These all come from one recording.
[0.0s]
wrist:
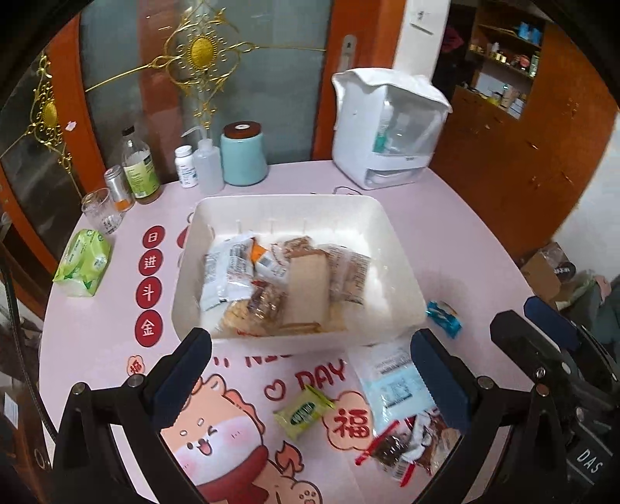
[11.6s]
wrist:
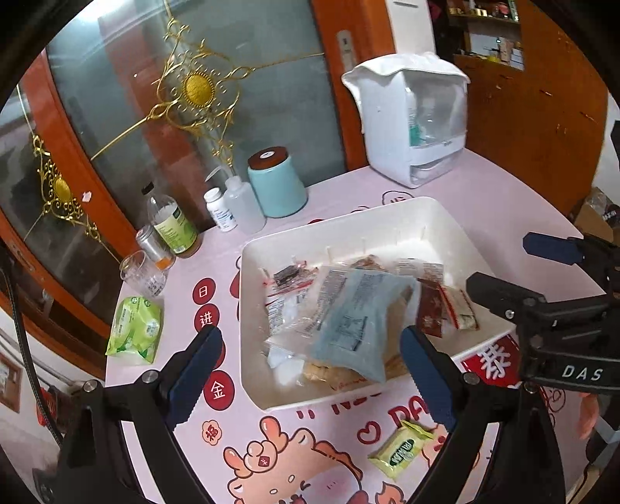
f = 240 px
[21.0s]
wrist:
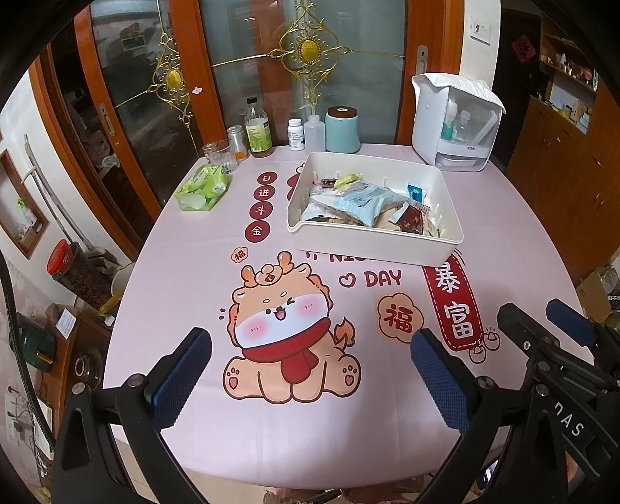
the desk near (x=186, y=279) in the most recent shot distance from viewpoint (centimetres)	42.7
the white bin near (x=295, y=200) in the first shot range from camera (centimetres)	38.5
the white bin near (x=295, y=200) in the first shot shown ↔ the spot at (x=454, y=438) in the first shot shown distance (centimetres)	44.8
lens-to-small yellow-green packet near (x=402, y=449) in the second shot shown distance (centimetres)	18.7
